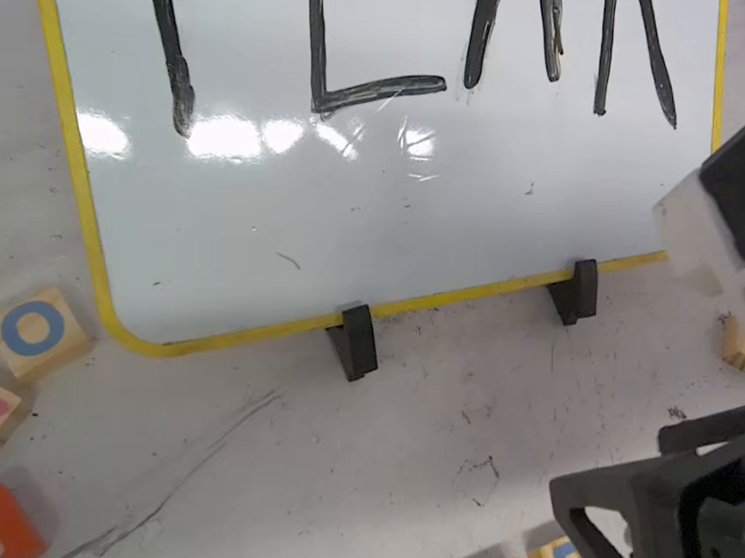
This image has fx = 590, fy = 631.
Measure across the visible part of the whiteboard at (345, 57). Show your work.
Physical size ≈ 34.1 cm
Edges: (52, 57), (715, 57)
Size in pixels = 715 − 52 = 663 px
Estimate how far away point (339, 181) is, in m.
0.279
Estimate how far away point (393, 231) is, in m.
0.295
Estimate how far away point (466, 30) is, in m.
0.290
